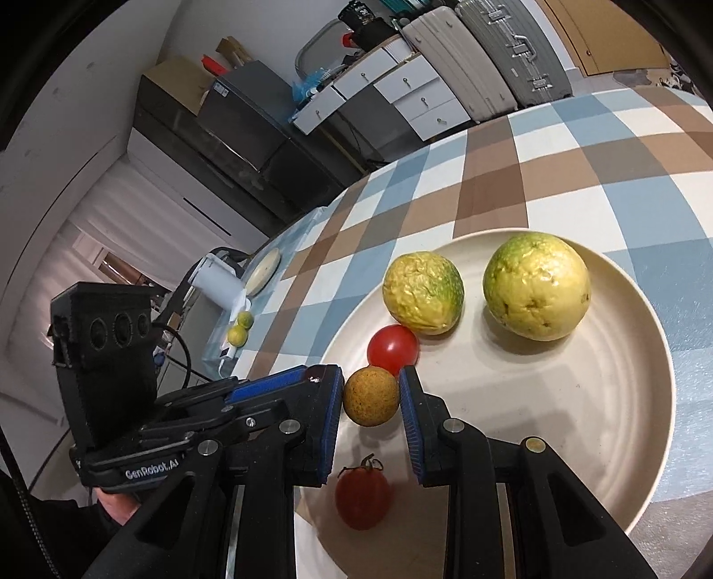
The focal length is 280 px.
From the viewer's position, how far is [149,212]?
7.937ft

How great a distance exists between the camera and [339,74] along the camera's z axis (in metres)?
1.242

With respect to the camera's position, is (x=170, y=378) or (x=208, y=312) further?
(x=208, y=312)

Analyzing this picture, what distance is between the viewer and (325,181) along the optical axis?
1920 millimetres

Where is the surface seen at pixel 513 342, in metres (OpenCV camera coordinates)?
(0.075, 0.018, 0.128)

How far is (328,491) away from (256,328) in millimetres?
313

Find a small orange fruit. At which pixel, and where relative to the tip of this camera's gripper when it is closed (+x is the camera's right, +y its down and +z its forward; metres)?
(370, 397), offset (0.000, 0.002, -0.015)

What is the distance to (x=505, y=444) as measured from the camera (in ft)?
0.236

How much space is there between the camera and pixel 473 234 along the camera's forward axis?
6.16 inches

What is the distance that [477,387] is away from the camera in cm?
13.0

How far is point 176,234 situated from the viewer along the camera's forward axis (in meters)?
2.714

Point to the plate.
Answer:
(623, 445)

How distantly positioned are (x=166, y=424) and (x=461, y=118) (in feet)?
5.649

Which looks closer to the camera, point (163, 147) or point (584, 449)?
point (584, 449)

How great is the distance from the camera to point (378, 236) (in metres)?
0.302

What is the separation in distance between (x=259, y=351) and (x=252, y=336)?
2.45 inches

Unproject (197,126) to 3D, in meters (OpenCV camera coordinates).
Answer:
(-1.524, -1.619, 1.662)

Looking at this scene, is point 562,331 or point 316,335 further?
point 316,335

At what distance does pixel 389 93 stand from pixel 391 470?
1.700 metres
